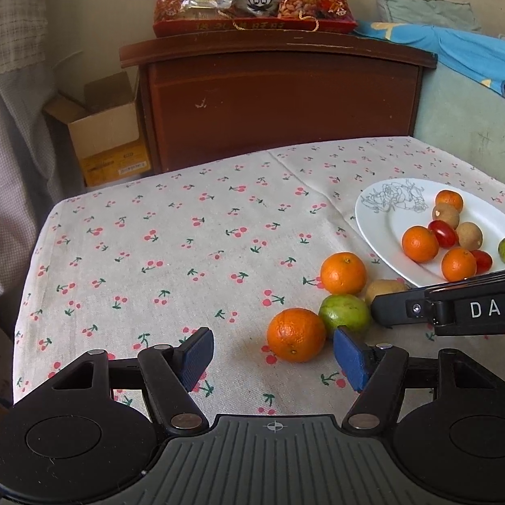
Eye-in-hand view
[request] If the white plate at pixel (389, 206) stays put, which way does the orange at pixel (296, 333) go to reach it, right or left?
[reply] right
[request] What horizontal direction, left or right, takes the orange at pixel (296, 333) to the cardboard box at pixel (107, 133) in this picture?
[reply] left
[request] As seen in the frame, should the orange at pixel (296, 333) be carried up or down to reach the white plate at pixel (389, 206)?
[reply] up
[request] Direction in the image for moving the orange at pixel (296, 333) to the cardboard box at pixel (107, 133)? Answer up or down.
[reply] up
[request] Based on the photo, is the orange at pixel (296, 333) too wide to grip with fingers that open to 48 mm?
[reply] no
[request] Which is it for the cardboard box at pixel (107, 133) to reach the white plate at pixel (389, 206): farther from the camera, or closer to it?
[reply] closer
